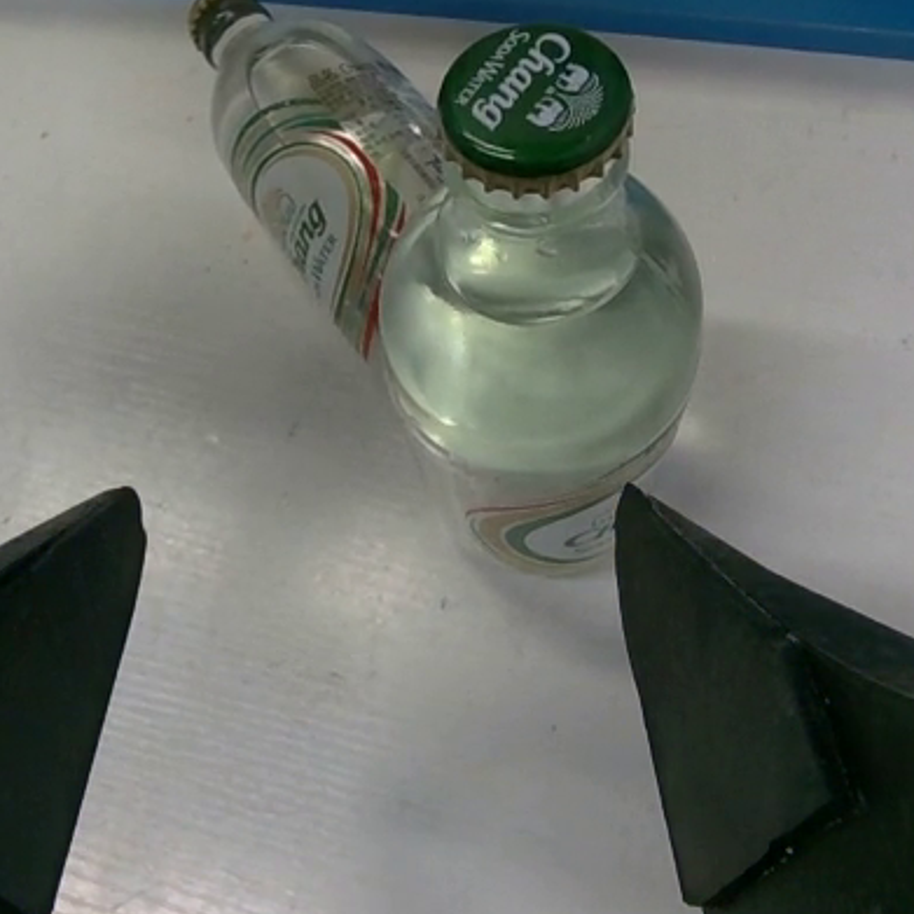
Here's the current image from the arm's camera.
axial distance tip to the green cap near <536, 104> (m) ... 0.032
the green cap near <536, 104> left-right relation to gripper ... right
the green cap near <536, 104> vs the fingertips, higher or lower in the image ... higher
